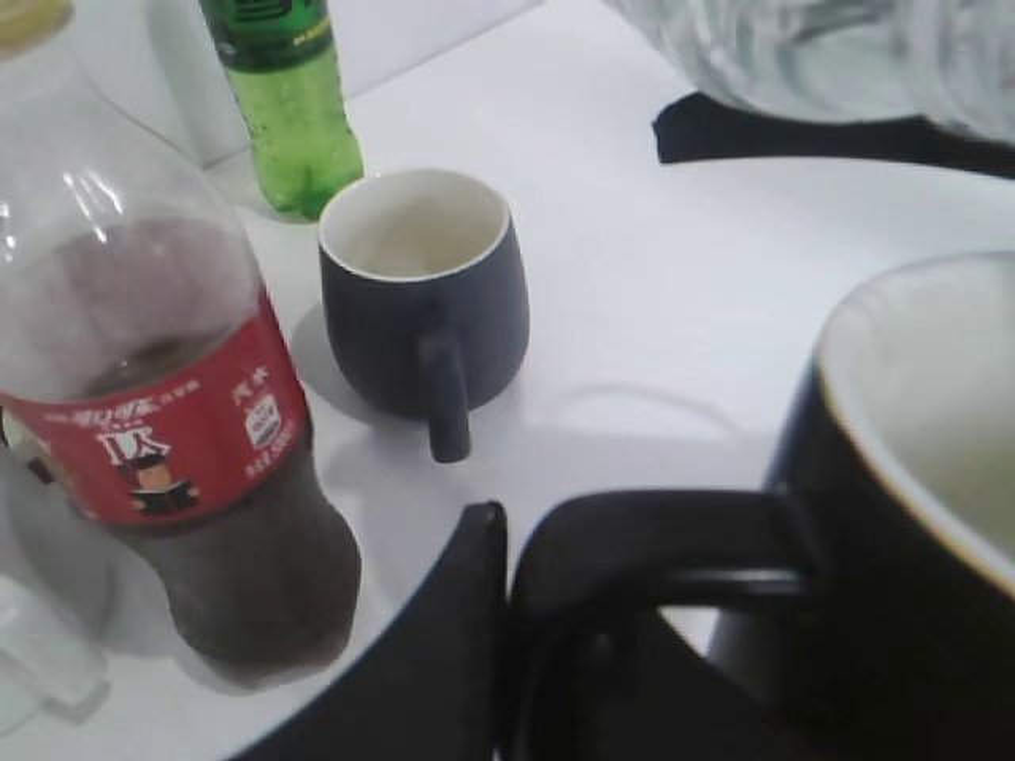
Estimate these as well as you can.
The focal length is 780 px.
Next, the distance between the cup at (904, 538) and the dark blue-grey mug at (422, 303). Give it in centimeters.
Somewhere around 23.6cm.
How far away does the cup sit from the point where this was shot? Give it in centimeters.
About 6.6cm from the camera.
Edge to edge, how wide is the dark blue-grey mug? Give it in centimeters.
roughly 8.5cm
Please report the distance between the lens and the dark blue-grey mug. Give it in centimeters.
Looks like 29.0cm.
